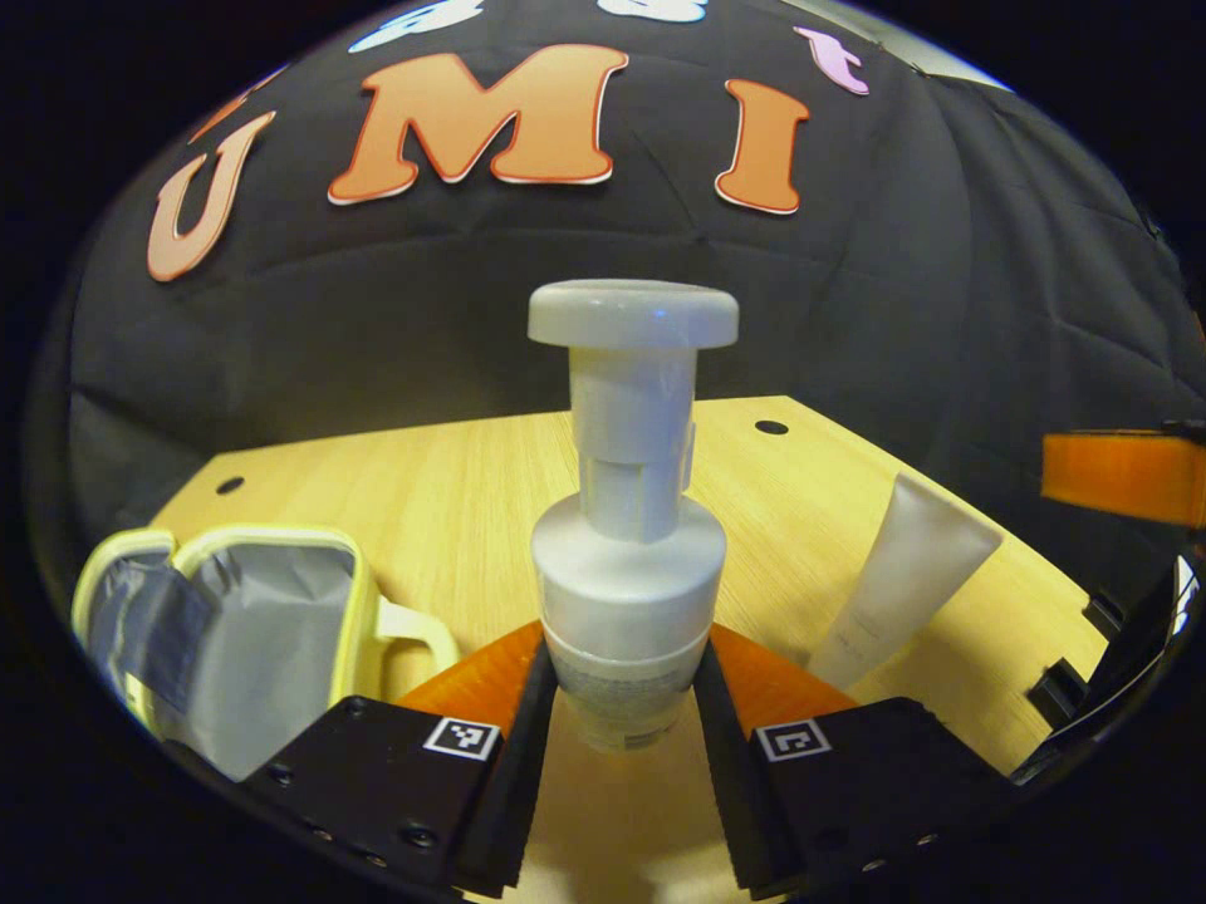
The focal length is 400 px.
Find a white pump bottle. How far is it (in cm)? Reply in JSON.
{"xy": [631, 544], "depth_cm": 8.9}
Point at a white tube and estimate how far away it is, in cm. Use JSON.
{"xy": [937, 544], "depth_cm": 12.2}
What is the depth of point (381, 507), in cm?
40.3
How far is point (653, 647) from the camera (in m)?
0.089
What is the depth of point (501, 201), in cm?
41.1
